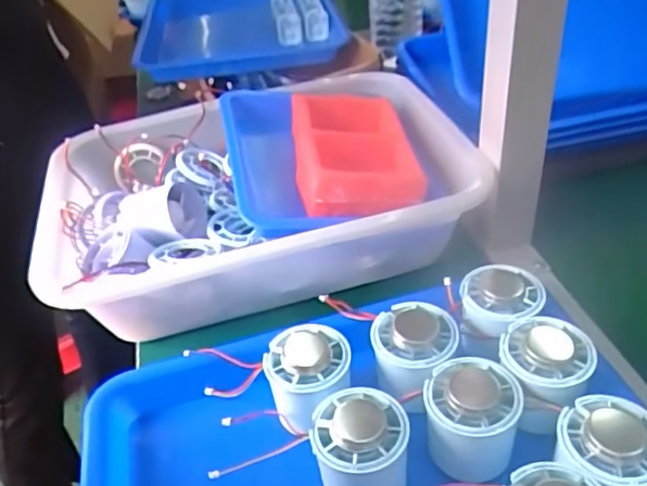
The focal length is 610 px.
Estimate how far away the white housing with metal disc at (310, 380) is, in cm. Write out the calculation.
Opposite edges: (307, 323), (306, 433)
True size ≈ 7.2 cm
Size in the image = √((307 - 306)² + (433 - 323)²) = 110 px
Distance from the camera = focal length · true size / size in the image = 610 · 7.2 / 110 = 39.9 cm
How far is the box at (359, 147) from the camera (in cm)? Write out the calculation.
Opposite edges: (294, 177), (426, 177)
True size ≈ 11.7 cm
Size in the image = 426 - 294 = 132 px
Distance from the camera = focal length · true size / size in the image = 610 · 11.7 / 132 = 54.1 cm
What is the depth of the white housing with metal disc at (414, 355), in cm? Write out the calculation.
Opposite edges: (400, 302), (399, 398)
True size ≈ 6.3 cm
Size in the image = √((400 - 399)² + (398 - 302)²) = 96 px
Distance from the camera = focal length · true size / size in the image = 610 · 6.3 / 96 = 40.0 cm
